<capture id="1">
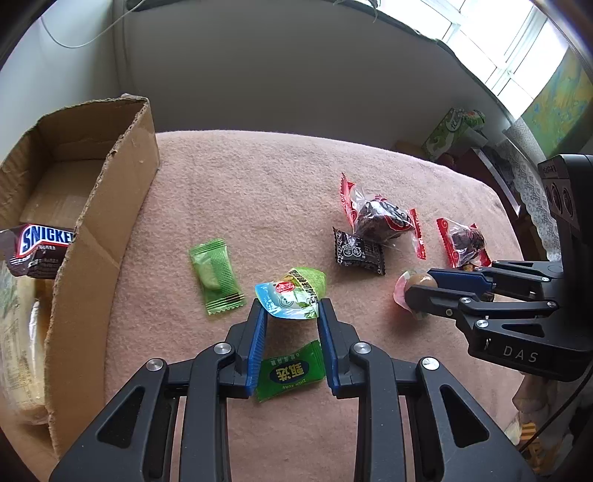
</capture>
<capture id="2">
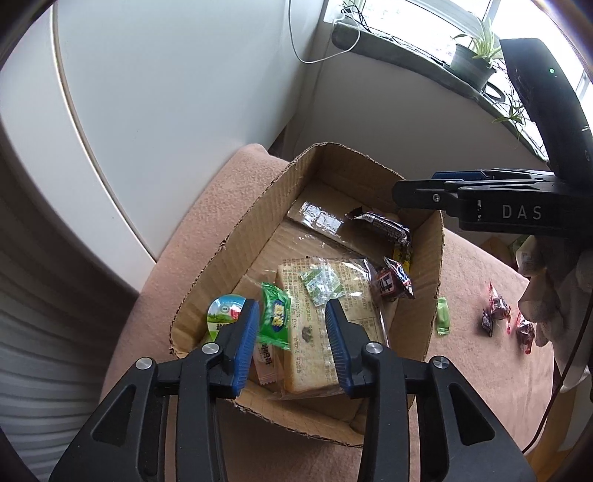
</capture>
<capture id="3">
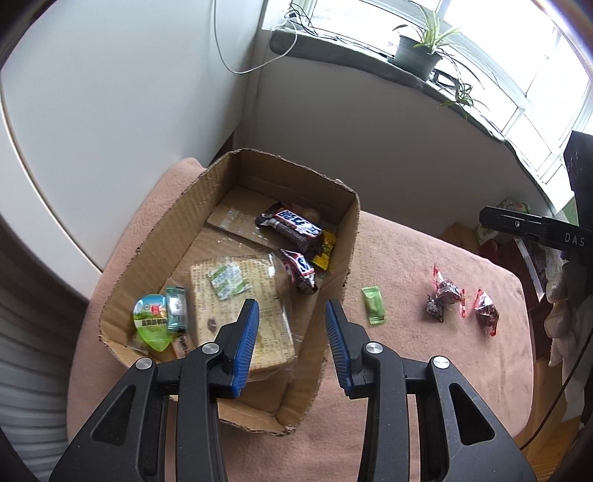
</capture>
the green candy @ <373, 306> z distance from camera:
10 in
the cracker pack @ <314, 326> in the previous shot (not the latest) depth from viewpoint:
6 in
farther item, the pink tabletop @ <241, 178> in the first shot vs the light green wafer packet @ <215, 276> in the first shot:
the pink tabletop
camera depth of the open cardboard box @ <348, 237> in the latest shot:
9 in
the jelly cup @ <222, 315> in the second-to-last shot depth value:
6 in
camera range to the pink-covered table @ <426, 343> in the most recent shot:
9 in
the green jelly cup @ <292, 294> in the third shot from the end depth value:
5 in
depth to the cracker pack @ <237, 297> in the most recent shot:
7 in
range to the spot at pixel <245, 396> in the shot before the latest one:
5 in
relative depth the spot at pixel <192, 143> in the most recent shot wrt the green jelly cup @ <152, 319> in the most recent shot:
8 in
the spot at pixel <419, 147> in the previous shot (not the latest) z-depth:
23 in
